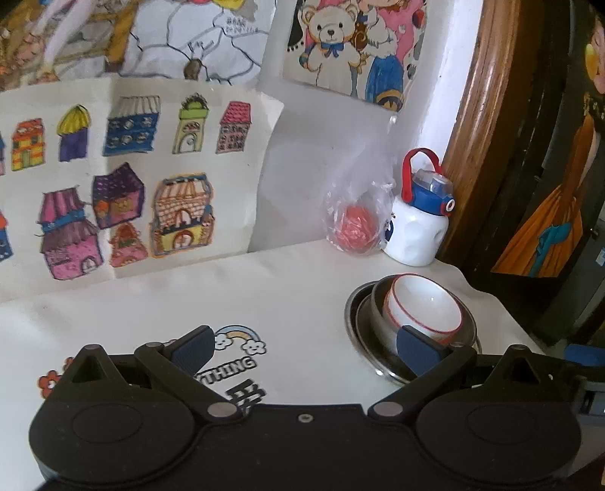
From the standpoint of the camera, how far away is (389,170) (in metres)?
0.433

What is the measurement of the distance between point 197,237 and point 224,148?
0.114 meters

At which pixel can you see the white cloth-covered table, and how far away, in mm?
(295,287), 357 mm

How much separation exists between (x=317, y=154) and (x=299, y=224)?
0.366ft

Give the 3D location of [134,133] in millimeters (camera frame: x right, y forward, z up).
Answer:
(-169, 221, 126)

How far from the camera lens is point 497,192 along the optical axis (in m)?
0.561

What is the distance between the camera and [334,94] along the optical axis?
1.097 ft

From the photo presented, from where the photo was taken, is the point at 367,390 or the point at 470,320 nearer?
the point at 367,390

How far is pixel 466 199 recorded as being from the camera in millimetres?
459

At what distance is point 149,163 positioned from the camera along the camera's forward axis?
0.251 metres

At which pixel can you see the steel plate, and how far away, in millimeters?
(353, 313), 295 millimeters

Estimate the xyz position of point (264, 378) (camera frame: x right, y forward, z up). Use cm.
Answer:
(-3.7, 23.9, -10.7)

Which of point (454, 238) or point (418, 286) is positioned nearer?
point (418, 286)

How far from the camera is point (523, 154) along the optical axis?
0.503 meters

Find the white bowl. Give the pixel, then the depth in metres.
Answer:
[423,306], 0.275 metres

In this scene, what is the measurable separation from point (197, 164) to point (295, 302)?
0.196 m

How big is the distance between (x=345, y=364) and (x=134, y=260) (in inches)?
10.49

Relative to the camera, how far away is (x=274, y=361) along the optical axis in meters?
0.258

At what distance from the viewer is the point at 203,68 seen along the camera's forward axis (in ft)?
0.737

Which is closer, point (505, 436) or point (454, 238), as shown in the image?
point (505, 436)
